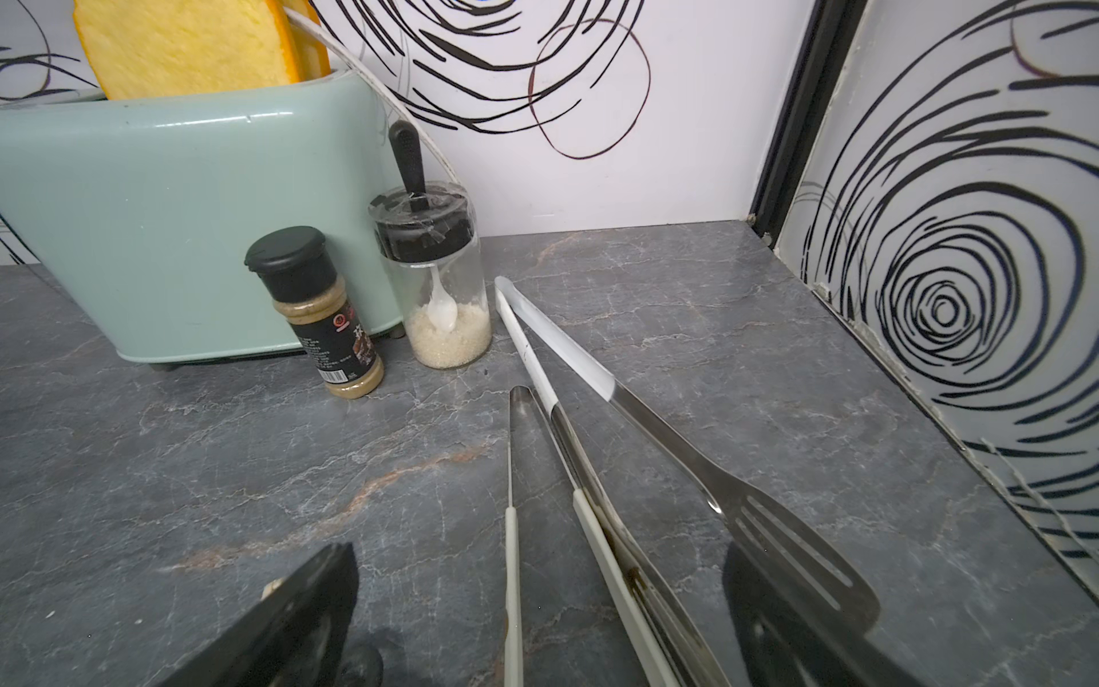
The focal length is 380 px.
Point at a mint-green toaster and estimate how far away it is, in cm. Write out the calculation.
Location: (143, 189)
Opposite edges: (189, 96), (216, 358)
Span in the image = √((216 - 189)² + (358 - 96)²) = 263 px
Real span ≈ 15.7 cm
Depth = focal length · real span / span in the image = 380 · 15.7 / 263 = 22.7 cm
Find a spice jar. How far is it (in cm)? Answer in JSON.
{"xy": [288, 259], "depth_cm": 20.4}
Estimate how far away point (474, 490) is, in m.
0.219
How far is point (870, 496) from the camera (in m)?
0.203
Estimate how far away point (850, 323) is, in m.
0.367
